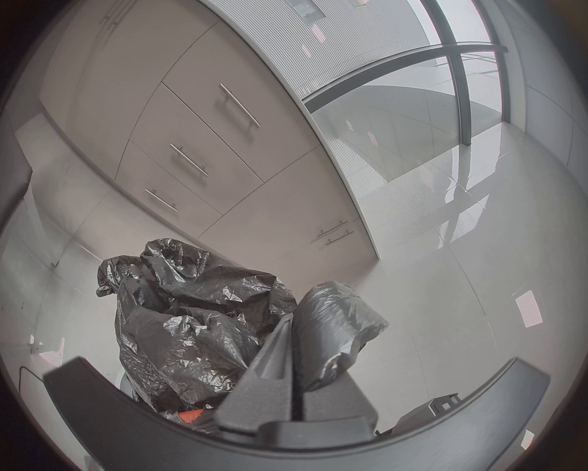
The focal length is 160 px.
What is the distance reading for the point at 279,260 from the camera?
859 mm

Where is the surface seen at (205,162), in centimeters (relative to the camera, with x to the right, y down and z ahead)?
(-27.6, -23.3, 43.1)

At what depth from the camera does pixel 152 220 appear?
605 millimetres

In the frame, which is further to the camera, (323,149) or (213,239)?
(213,239)

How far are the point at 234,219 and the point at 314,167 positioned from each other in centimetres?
36.7

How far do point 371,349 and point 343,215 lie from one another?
0.72 m

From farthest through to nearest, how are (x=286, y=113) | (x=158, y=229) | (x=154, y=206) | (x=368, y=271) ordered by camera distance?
1. (x=368, y=271)
2. (x=158, y=229)
3. (x=154, y=206)
4. (x=286, y=113)

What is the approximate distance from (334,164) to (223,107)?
0.37 m

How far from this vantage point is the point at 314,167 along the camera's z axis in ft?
1.60

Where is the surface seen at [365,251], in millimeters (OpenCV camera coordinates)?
(421, 88, 871)

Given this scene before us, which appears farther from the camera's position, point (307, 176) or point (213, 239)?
point (213, 239)

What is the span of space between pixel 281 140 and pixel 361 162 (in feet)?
2.64

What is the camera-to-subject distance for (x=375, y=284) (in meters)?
0.86

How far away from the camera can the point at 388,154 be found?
3.093ft

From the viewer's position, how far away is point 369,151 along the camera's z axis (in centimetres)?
92.8

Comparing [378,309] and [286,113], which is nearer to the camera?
[286,113]

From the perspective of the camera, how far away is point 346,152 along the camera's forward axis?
0.93 meters

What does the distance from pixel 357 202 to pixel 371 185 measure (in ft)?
2.34

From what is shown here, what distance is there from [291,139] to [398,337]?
0.99 metres

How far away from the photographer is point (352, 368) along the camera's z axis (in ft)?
2.20

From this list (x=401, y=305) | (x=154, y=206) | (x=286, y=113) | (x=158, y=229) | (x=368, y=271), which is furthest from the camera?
(x=368, y=271)

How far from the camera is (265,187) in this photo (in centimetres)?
52.7

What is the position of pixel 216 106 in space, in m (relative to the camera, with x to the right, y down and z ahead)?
(-0.201, -0.342, 0.320)
